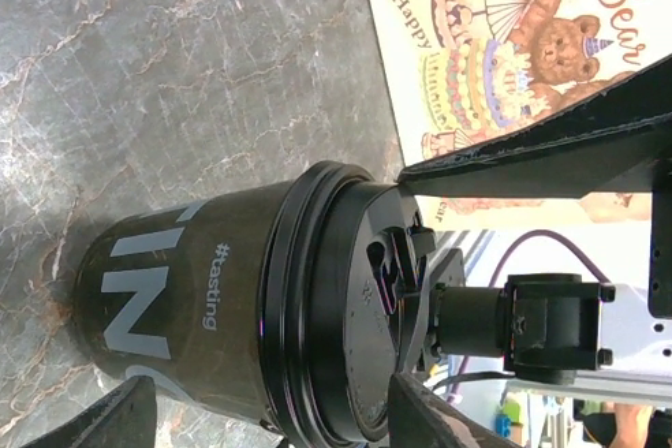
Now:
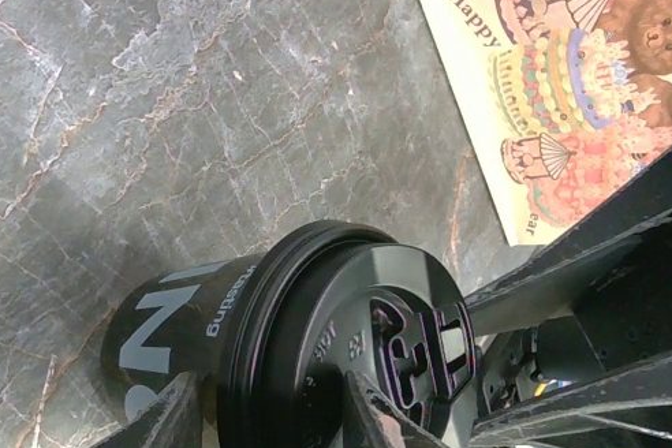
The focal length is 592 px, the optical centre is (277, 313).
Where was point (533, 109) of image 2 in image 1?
[452, 107]
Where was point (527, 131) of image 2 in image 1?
[445, 126]
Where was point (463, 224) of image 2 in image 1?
hidden
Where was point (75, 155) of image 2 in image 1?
[115, 19]
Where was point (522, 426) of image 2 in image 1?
moved
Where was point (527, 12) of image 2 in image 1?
[456, 21]
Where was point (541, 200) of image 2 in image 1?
hidden
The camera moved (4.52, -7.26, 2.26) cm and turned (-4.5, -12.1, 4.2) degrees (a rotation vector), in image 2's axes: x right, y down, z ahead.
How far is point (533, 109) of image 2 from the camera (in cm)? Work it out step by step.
Match in image 1: (452, 107)
Lens distortion: small
With the camera's turn undone = (452, 107) rotated by (4.5, 12.1, -4.2) degrees = (588, 13)
Disparity in y = 13 − 109 = -96 px
Pixels from centre = 13 − 313 = -300 px
Depth = (focal length × move down − pixels from centre × move ahead) / disparity = (592 × (-7.26) − (-300) × 2.26) / (-96) = (-4297.92 − (-678)) / (-96) = -3619.92 / (-96) = 37.7 cm
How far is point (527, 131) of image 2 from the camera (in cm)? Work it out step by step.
Match in image 1: (445, 126)
Lens distortion: small
With the camera's turn undone = (445, 126) rotated by (4.5, 12.1, -4.2) degrees = (581, 36)
Disparity in y = 36 − 131 = -95 px
Pixels from centre = 36 − 313 = -277 px
Depth = (focal length × move down − pixels from centre × move ahead) / disparity = (592 × (-7.26) − (-277) × 2.26) / (-95) = (-4297.92 − (-626.02)) / (-95) = -3671.9 / (-95) = 38.7 cm
